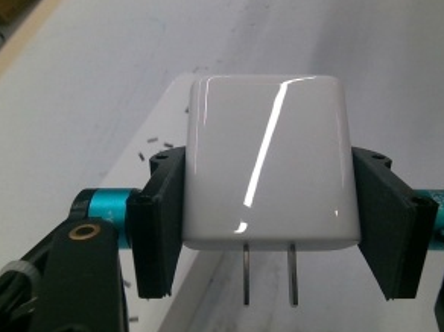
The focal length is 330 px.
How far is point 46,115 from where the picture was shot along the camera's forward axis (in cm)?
35.0

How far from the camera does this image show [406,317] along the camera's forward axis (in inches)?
5.74

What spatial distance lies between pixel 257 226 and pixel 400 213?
0.114 feet

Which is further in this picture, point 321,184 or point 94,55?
point 94,55

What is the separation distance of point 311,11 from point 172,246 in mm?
304

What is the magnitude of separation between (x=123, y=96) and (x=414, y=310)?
0.293 meters

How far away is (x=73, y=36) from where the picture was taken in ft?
1.476

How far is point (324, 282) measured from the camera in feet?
0.544

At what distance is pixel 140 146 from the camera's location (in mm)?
225

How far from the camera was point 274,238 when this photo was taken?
0.285ft

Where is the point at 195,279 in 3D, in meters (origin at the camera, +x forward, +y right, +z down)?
(0.169, -0.013, 0.059)

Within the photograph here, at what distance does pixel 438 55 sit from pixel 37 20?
0.549m

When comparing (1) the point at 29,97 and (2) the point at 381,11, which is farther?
(1) the point at 29,97

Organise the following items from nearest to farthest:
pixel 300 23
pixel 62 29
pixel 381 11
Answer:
pixel 381 11
pixel 300 23
pixel 62 29

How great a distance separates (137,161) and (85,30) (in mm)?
321

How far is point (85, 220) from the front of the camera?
7.6cm

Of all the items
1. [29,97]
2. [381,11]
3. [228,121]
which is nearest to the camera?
[228,121]

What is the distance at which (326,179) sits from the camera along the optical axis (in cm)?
8.9

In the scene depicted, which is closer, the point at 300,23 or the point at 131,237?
the point at 131,237

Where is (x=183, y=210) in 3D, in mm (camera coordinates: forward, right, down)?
(92, -11, 12)

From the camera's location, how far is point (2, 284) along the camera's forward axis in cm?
6.8

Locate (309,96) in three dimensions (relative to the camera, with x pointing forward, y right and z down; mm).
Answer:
(97, 26, -21)

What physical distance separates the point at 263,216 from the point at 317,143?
26 millimetres
